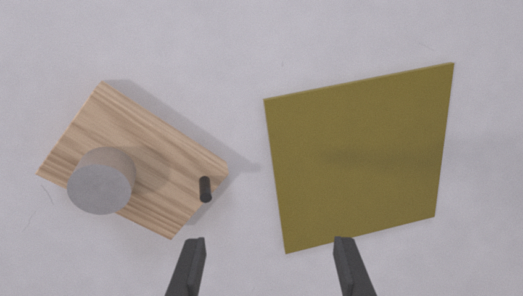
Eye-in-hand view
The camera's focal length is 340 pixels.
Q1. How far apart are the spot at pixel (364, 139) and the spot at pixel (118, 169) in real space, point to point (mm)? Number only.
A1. 131

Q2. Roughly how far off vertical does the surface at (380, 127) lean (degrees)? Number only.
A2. 90

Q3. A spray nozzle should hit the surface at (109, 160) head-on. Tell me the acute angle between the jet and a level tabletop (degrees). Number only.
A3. 0

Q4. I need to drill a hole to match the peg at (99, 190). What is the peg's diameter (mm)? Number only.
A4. 25

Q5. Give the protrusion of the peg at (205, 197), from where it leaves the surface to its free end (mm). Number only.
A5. 16

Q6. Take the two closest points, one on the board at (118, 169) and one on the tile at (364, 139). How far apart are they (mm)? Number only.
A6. 25

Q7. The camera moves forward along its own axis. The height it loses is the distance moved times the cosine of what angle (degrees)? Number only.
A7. 28

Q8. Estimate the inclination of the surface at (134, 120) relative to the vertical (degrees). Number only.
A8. 90

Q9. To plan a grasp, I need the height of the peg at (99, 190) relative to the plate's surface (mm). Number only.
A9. 17

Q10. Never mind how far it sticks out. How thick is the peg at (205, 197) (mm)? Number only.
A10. 6

